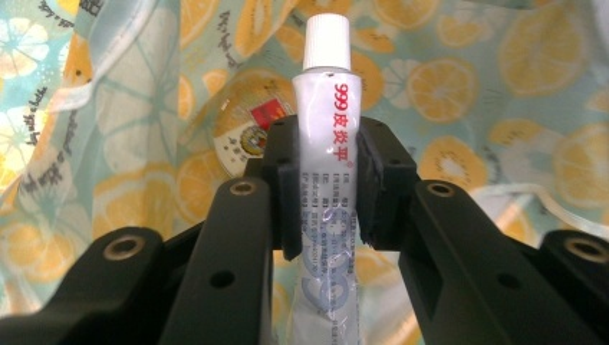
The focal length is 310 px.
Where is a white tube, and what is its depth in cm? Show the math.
Pixel: (328, 108)
Opposite edges: (298, 179), (356, 179)
Size in the image = 356 - 298 = 58 px
True size ≈ 1.6 cm
Depth = focal length × true size / size in the image = 310 × 1.6 / 58 = 8.6 cm
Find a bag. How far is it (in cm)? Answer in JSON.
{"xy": [467, 86], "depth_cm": 21.8}
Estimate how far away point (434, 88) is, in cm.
22.6
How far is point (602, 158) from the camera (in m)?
0.17
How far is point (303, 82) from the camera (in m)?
0.08
